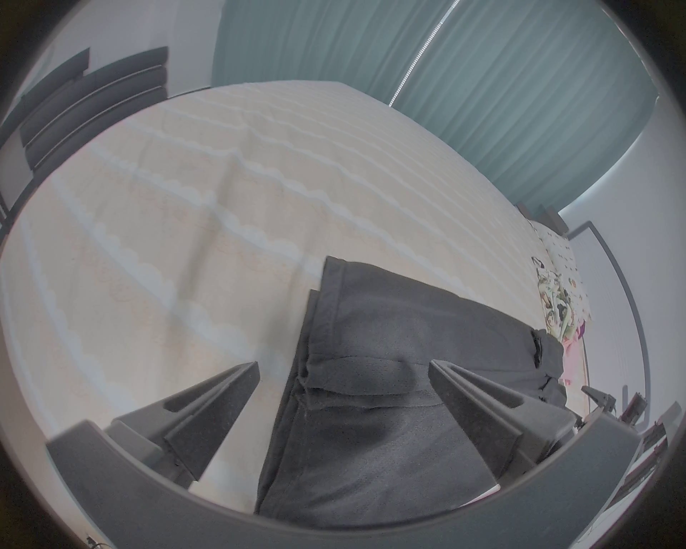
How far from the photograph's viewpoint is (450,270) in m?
0.225

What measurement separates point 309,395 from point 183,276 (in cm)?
11.6

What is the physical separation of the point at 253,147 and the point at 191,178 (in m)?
0.095

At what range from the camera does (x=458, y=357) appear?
150mm

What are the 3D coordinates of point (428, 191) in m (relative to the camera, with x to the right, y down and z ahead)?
(0.168, -0.160, 0.320)

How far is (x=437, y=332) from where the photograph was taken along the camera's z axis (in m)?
0.155

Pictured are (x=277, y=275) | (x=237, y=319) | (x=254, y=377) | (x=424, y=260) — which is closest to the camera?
(x=254, y=377)

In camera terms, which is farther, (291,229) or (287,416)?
(291,229)

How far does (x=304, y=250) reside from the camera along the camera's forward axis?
154 millimetres

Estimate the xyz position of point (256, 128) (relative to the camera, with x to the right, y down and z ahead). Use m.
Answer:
(-0.131, -0.226, 0.226)

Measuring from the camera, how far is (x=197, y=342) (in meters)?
0.093

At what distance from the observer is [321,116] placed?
1.091 feet

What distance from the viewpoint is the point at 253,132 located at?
217 millimetres

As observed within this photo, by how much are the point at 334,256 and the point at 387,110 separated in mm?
951

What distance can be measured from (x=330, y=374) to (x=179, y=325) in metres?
0.101

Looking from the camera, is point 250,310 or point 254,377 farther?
point 250,310

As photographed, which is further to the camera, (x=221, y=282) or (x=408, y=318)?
(x=408, y=318)

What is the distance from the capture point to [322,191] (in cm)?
19.8

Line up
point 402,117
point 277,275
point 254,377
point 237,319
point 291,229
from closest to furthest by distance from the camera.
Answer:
point 254,377 < point 237,319 < point 277,275 < point 291,229 < point 402,117

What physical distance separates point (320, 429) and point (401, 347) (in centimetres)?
8.1

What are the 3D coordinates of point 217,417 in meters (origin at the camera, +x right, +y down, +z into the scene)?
(-0.048, 0.055, 0.052)

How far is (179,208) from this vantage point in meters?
0.124

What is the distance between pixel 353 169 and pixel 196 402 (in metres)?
0.288
